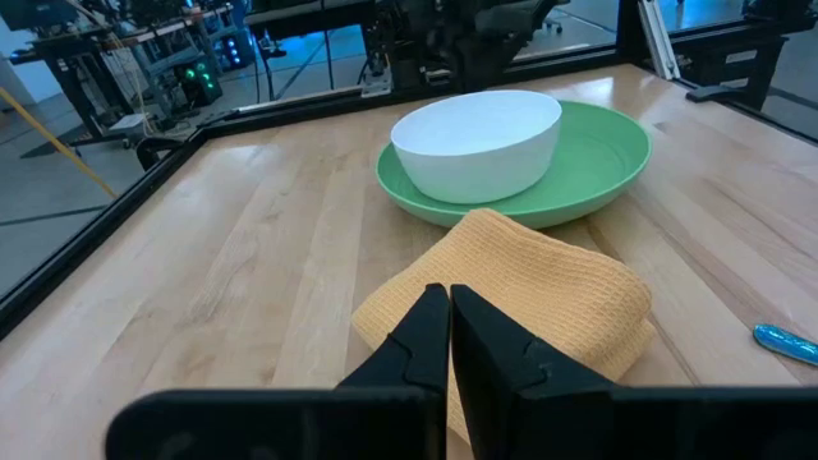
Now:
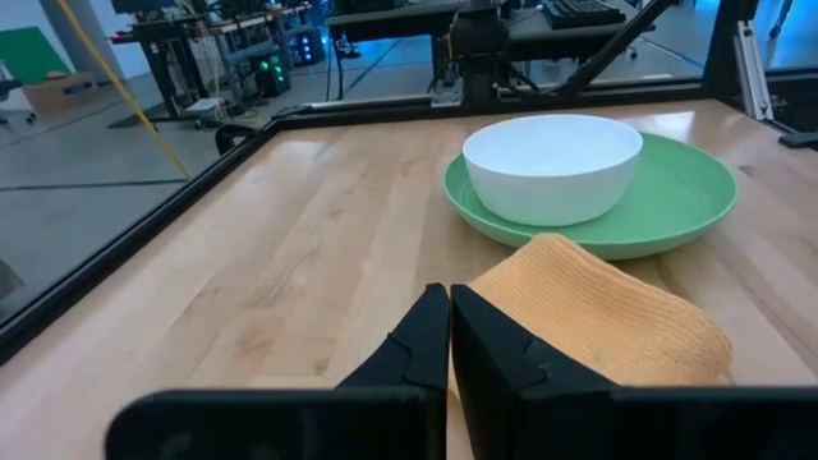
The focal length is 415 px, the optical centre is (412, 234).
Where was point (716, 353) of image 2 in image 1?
[636, 301]
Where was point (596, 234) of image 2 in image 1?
[528, 204]
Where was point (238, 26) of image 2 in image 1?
[155, 34]
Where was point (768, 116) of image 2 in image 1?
[676, 75]
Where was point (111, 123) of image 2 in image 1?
[25, 152]
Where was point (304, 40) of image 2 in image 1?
[230, 43]
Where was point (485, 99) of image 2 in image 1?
[414, 84]
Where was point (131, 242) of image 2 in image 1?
[49, 276]
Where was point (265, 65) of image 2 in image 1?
[191, 73]
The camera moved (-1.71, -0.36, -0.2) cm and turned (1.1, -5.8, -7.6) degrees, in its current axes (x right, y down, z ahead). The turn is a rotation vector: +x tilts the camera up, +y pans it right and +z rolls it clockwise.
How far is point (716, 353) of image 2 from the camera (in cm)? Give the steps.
Same point in image 1: (636, 301)
Lens distortion: small
With the camera's turn undone = (636, 301) rotated by (-1.1, 5.8, 7.6) degrees = (682, 348)
Parallax in x = 682 - 716 = -34 px
Pixels from centre = 682 - 412 = 270 px
Depth = (focal length × move right - pixels from centre × move ahead) / parallax = (415 × (-1.71) - 270 × (-0.2)) / (-34) = (-709.65 - (-54)) / (-34) = -655.65 / (-34) = 19.3 cm
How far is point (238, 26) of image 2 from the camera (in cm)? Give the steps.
Same point in image 1: (155, 34)
Lens distortion: small
With the camera's turn undone = (155, 34) rotated by (-1.1, 5.8, 7.6) degrees = (238, 26)
Parallax in x = 238 - 238 = 0 px, too small to triangulate
Depth ≈ 407.5 cm
